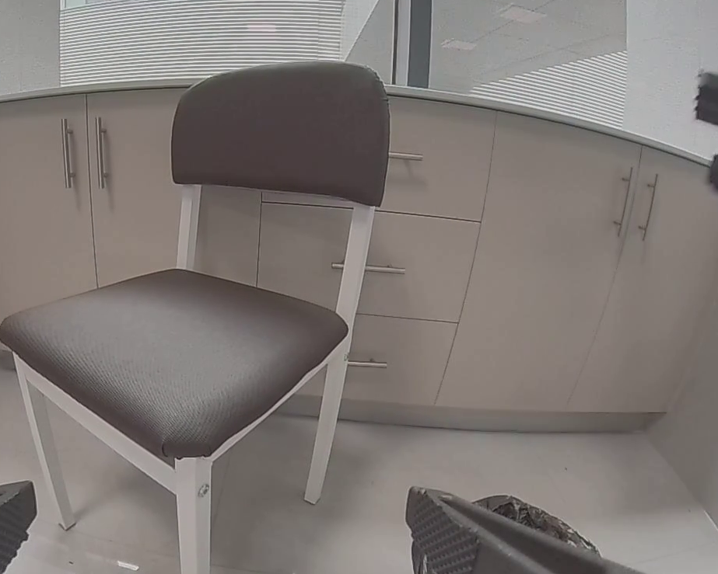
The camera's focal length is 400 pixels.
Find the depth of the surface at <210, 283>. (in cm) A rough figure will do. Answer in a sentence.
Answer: Looking through the camera, the surface at <210, 283> is about 64 centimeters away.
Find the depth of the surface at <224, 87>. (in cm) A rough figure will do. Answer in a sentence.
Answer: Looking through the camera, the surface at <224, 87> is about 59 centimeters away.
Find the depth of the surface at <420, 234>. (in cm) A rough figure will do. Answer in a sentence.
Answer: Looking through the camera, the surface at <420, 234> is about 84 centimeters away.
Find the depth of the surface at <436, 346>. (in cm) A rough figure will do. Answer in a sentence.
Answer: Looking through the camera, the surface at <436, 346> is about 94 centimeters away.
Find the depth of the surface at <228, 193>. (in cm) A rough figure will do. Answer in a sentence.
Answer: Looking through the camera, the surface at <228, 193> is about 76 centimeters away.
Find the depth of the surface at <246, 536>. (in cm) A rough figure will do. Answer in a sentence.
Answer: Looking through the camera, the surface at <246, 536> is about 66 centimeters away.
